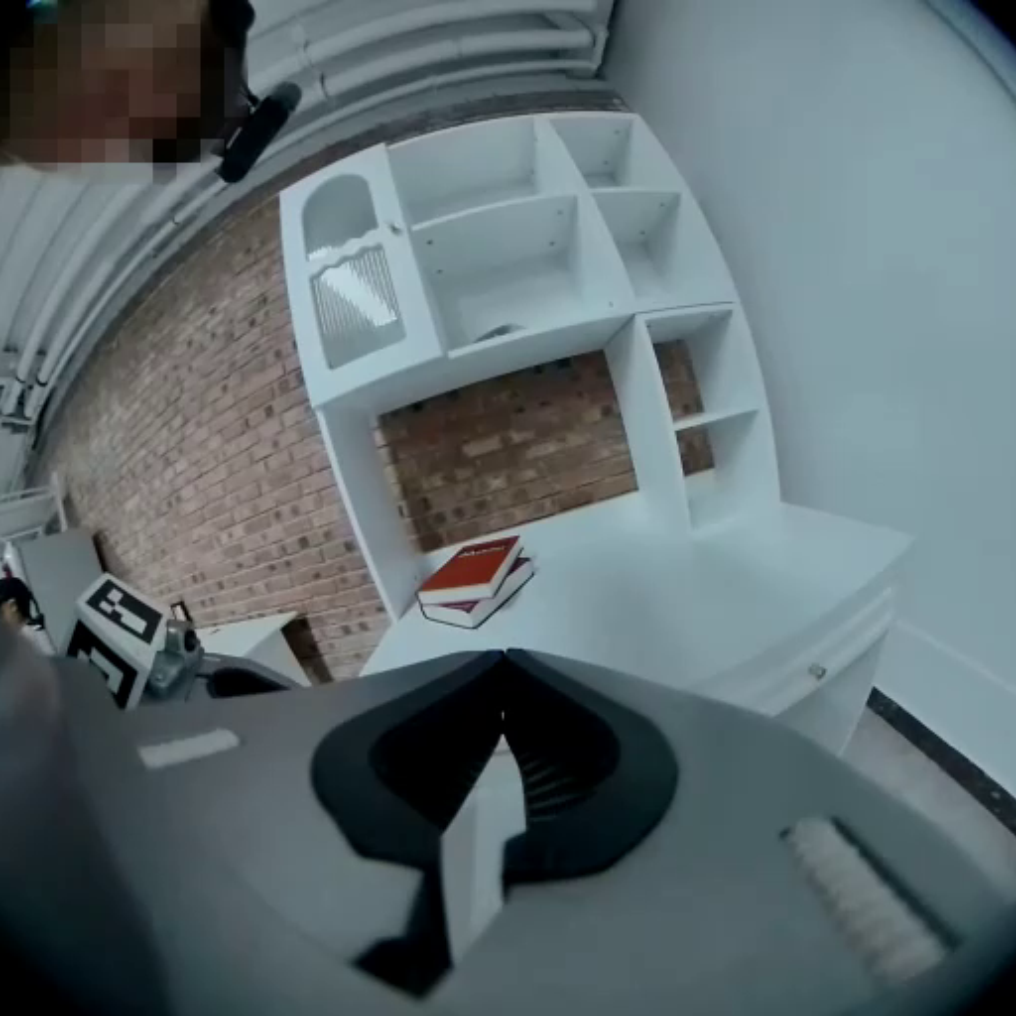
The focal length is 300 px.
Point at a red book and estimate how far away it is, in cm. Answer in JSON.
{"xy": [477, 570], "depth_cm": 60.6}
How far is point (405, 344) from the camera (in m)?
0.531
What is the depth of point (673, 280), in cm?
67.1
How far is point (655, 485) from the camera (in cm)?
72.1
